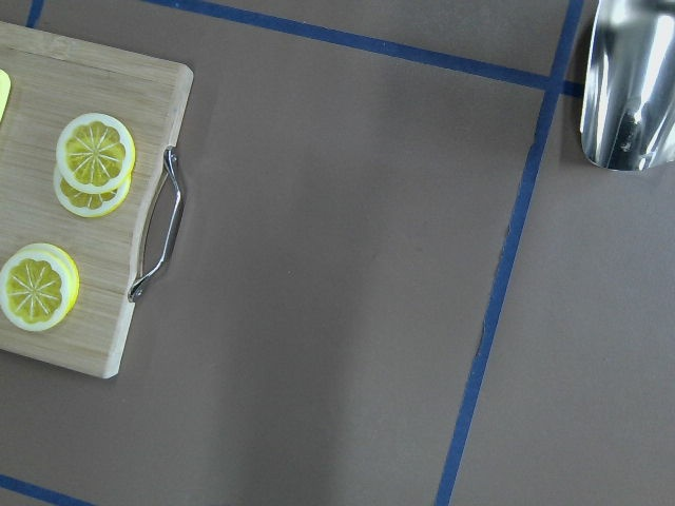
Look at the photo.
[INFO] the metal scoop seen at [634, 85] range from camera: 331mm
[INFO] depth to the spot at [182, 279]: 372mm
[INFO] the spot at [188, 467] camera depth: 371mm
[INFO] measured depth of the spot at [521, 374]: 352mm
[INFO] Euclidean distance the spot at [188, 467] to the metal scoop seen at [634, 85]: 422mm
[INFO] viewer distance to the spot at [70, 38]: 366mm
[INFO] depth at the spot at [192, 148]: 372mm
